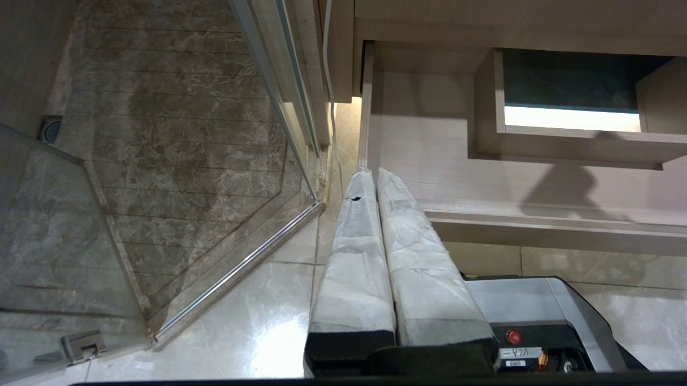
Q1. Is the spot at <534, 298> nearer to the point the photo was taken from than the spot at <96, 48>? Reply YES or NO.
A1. YES

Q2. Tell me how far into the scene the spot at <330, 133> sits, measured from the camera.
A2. The camera is 34.5 in from the spot at <330, 133>.

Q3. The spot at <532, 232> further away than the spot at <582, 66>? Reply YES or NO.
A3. NO

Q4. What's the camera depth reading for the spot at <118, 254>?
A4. That's 31.4 in.

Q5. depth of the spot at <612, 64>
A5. Looks like 32.1 in.

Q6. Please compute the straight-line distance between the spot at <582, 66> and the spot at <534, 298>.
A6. It comes to 22.7 in.

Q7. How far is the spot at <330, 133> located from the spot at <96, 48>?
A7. Estimated: 27.8 in.

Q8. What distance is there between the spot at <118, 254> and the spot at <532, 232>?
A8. That's roughly 34.2 in.

